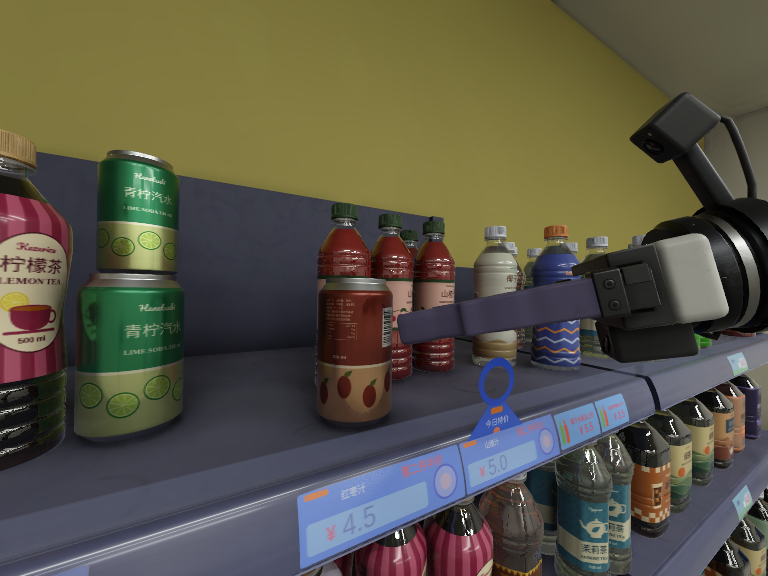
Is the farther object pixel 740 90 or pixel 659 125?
pixel 740 90

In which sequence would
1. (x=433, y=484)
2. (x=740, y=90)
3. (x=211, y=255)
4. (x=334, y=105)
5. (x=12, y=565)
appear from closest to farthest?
(x=12, y=565) < (x=433, y=484) < (x=211, y=255) < (x=334, y=105) < (x=740, y=90)

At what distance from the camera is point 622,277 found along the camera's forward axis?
0.440 feet

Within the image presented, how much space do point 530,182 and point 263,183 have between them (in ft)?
2.854

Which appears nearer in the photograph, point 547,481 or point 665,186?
point 547,481

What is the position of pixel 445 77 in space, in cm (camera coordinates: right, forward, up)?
(17.2, 84.3, 58.9)

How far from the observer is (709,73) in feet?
4.721

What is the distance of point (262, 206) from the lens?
1.833ft

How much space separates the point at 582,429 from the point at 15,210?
48.1cm

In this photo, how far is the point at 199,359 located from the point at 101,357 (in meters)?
0.284

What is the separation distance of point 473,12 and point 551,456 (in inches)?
45.69

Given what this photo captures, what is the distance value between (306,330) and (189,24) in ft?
1.956

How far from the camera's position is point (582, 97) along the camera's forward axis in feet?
3.921

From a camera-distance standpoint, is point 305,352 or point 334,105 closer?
point 305,352

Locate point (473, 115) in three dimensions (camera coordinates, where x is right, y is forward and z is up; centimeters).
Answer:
(26.6, 89.7, 51.3)

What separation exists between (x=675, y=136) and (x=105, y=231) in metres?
0.433

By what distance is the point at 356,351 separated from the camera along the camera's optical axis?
0.240 m

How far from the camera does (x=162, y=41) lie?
52.4 cm

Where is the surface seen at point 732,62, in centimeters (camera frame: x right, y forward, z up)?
(158.2, 136.9, 102.4)

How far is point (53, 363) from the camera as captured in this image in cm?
20.2

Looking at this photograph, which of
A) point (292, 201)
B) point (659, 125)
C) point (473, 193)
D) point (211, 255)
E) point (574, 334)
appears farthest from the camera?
point (473, 193)

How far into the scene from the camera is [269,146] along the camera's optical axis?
24.10 inches

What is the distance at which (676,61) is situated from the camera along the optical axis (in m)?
1.368
